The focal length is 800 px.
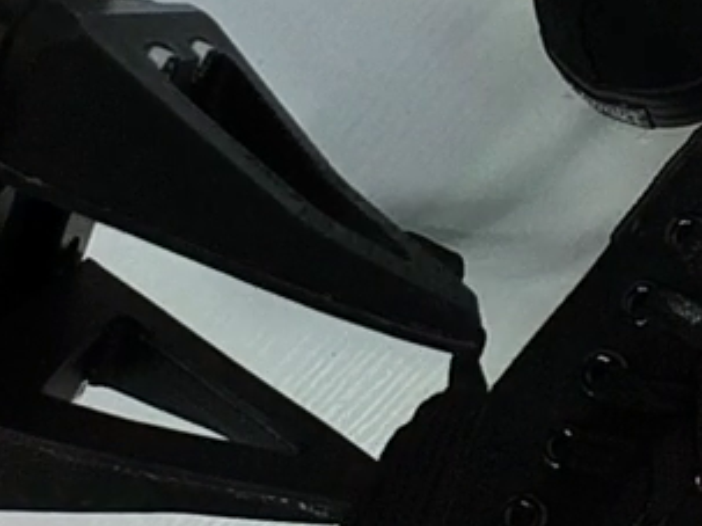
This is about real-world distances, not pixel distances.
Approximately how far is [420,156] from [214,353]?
100 millimetres

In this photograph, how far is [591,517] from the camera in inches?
5.57

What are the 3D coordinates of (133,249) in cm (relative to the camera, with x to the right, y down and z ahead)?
(-7.6, -0.4, 27.3)

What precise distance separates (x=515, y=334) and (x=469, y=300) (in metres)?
0.08

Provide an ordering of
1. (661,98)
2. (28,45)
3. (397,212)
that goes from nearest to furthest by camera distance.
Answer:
(28,45) < (661,98) < (397,212)

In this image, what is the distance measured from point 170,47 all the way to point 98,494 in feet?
0.24

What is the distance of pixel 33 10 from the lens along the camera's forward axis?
0.09 meters

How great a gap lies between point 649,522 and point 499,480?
0.03 metres

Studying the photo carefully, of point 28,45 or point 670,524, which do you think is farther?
point 670,524

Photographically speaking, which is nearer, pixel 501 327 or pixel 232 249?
pixel 232 249

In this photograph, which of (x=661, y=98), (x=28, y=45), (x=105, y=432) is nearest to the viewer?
(x=28, y=45)

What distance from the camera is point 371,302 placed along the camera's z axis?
0.12 metres

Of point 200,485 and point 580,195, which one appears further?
point 580,195

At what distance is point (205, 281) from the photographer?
0.841 feet

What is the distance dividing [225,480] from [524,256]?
0.12m

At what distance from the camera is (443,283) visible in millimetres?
127

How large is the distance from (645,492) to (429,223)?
105 millimetres

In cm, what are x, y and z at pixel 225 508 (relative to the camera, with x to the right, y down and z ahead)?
(-2.1, 4.0, 12.7)

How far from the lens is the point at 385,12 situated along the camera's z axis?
9.55 inches

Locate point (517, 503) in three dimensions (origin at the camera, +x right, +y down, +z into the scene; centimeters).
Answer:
(3.2, 4.8, 14.9)

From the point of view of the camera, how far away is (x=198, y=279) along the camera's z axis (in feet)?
0.84

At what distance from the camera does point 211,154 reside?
0.334 ft

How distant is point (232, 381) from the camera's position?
0.496 ft
